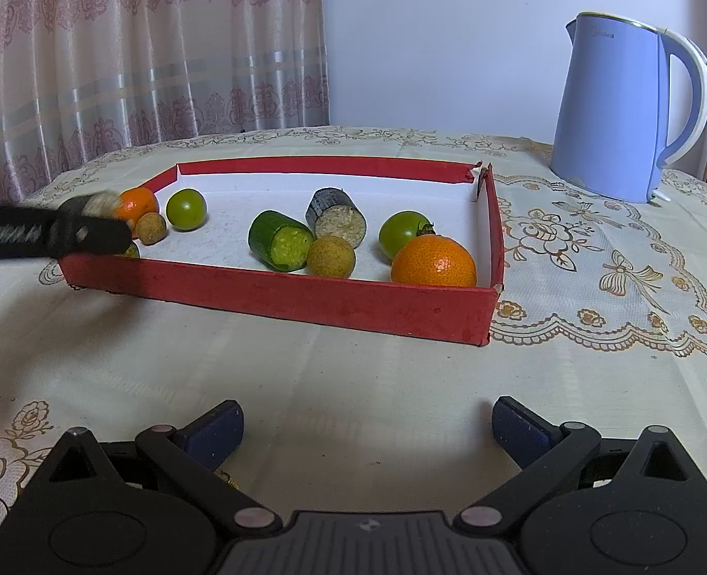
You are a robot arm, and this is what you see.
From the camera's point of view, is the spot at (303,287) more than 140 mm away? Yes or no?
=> Yes
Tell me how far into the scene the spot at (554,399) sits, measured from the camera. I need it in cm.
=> Approx. 15 cm
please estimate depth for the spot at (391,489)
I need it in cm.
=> Approx. 13 cm
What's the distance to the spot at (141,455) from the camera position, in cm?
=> Approx. 8 cm
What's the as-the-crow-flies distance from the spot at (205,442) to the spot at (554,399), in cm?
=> Approx. 15 cm
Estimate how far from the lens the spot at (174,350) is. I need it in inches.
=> Approx. 8 in
